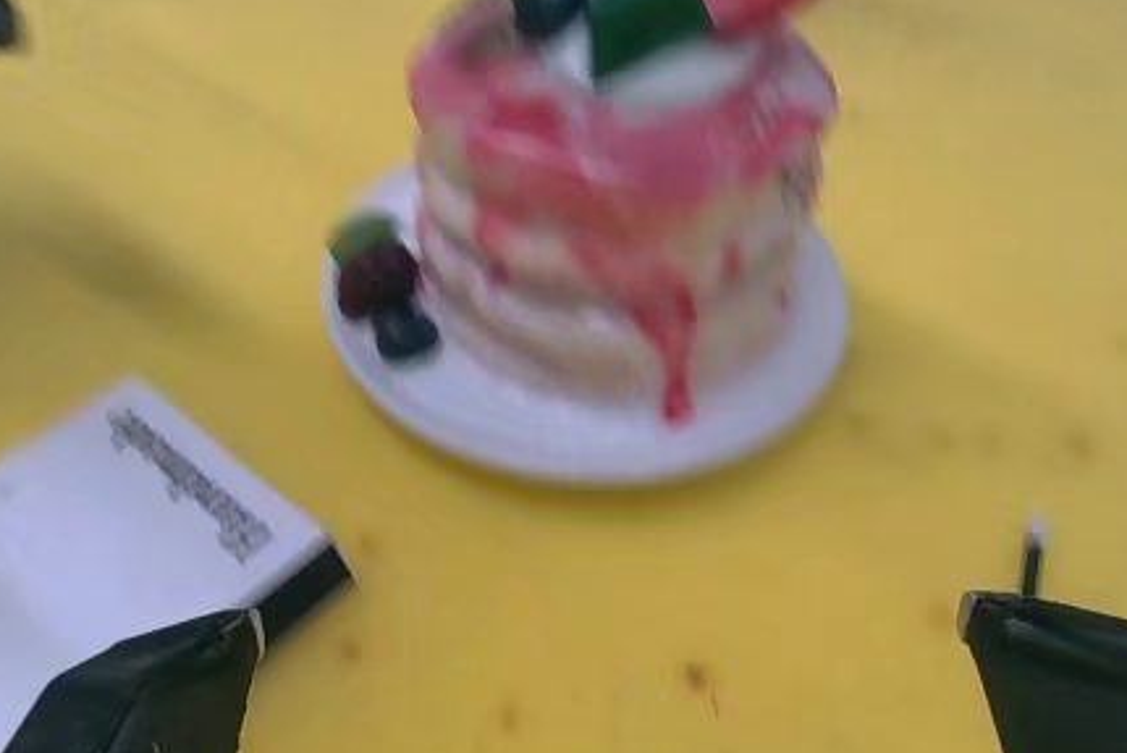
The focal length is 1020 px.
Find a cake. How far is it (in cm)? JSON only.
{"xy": [625, 106], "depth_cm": 18.0}
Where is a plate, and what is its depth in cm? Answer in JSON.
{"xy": [480, 415], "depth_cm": 21.6}
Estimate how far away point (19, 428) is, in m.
0.228
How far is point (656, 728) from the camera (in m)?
0.187
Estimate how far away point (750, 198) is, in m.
0.188
